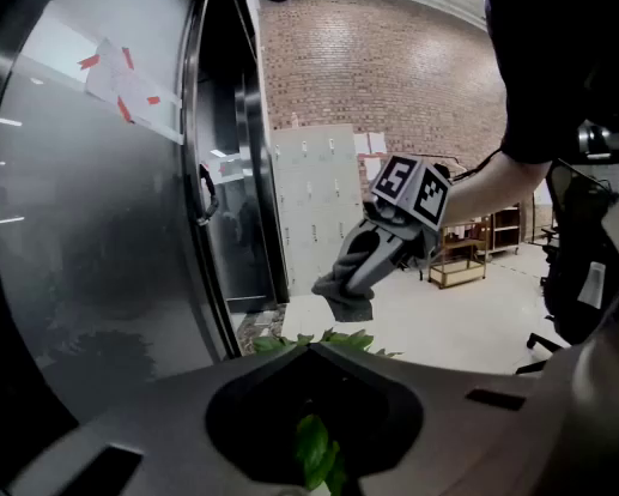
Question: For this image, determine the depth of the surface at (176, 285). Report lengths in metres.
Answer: 0.557 metres

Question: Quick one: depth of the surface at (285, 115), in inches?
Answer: 65.3 inches

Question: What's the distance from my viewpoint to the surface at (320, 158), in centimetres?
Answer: 169.6 centimetres

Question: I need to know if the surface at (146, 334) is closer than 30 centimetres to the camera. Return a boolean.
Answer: false

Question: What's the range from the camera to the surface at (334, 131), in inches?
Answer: 65.6 inches

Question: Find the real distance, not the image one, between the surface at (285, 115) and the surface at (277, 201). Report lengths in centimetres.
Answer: 95.2 centimetres

